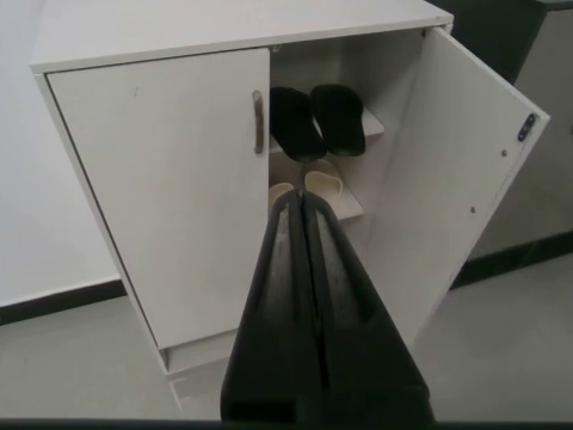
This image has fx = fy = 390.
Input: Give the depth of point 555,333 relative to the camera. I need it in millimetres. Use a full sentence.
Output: Relative to the camera, point 555,333 sits at a depth of 1215 millimetres.
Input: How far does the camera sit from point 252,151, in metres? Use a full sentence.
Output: Point 252,151 sits 0.602 metres from the camera.
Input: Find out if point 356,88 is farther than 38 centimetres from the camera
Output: yep
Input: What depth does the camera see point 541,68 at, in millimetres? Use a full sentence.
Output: From the viewpoint of this photo, point 541,68 is 722 millimetres away.
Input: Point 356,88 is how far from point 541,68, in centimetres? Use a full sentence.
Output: As the crow flies, point 541,68 to point 356,88 is 33.7 centimetres.
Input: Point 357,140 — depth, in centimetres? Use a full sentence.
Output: Point 357,140 has a depth from the camera of 73.7 centimetres.
